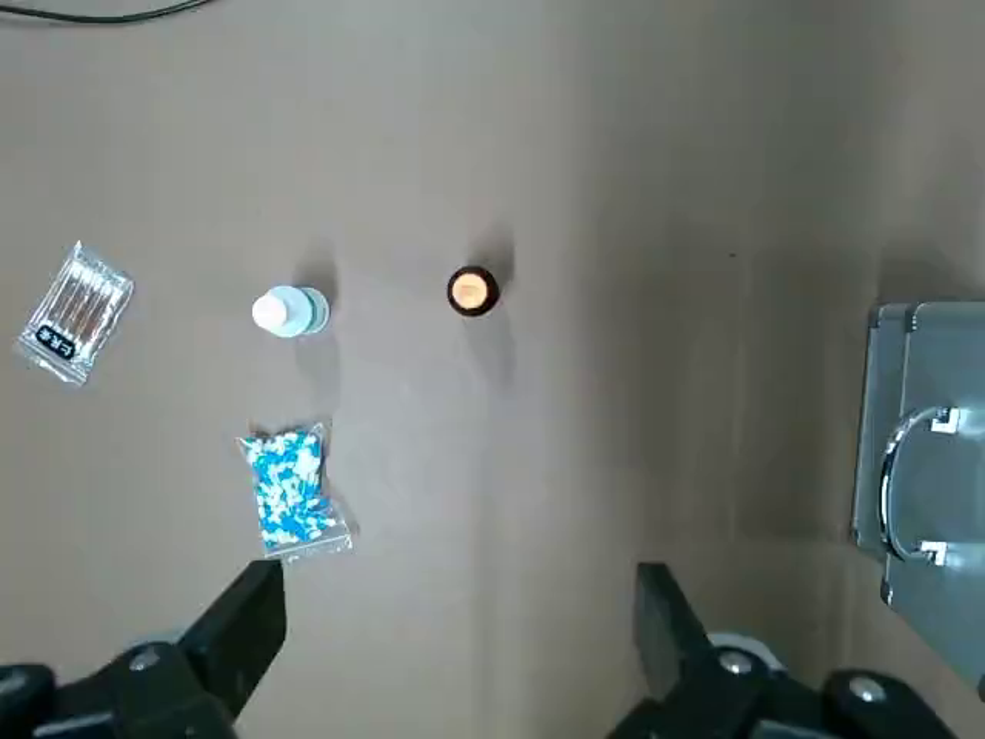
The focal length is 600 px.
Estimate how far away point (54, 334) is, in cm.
61.2
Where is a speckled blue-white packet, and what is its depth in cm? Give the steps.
Position in the image: (302, 522)
Endpoints: (281, 432), (310, 554)
Span in the image = √((310 - 281)² + (554 - 432)²) = 125 px
True span ≈ 13.4 cm
Distance from the camera = focal length × true span / span in the image = 600 × 13.4 / 125 = 64.3 cm
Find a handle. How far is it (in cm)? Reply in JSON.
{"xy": [942, 416], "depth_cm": 41.7}
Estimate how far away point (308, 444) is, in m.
0.611
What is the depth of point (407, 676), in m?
0.647
